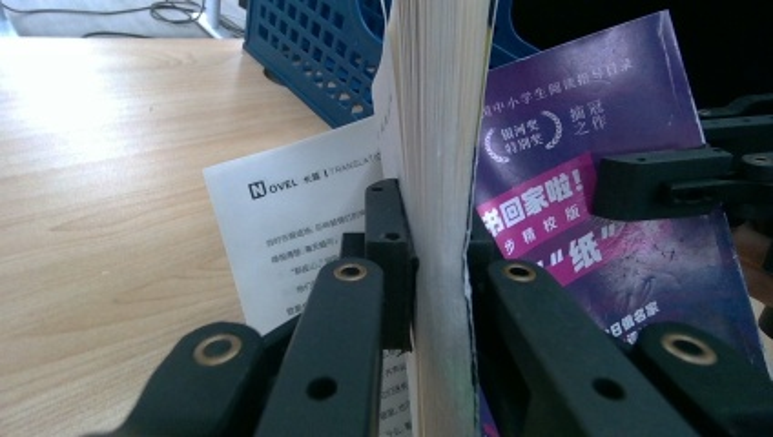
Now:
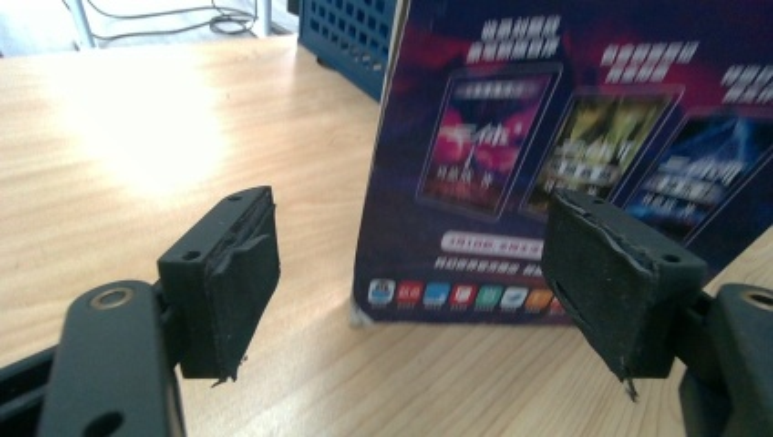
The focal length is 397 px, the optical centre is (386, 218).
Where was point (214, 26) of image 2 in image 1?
[155, 12]
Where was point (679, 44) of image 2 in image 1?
moved
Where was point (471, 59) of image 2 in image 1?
moved
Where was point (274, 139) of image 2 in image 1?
[205, 167]
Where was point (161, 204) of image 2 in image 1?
[42, 255]
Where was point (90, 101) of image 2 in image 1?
out of view
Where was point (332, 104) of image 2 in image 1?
[279, 126]
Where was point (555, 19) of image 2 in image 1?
moved
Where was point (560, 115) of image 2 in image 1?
moved
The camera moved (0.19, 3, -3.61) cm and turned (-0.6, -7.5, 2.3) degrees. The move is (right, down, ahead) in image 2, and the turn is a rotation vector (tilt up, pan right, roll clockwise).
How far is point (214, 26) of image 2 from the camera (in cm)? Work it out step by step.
Same point in image 1: (155, 12)
Lens distortion: small
With the camera's turn undone = (155, 12) rotated by (0.6, 7.5, -2.3) degrees = (212, 28)
Disparity in x = 212 - 214 = -2 px, too small to triangulate
Depth by eye ~ 185.9 cm
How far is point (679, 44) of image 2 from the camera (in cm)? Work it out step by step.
Same point in image 1: it moved, so can't triangulate
Depth by eye ~ 12.7 cm
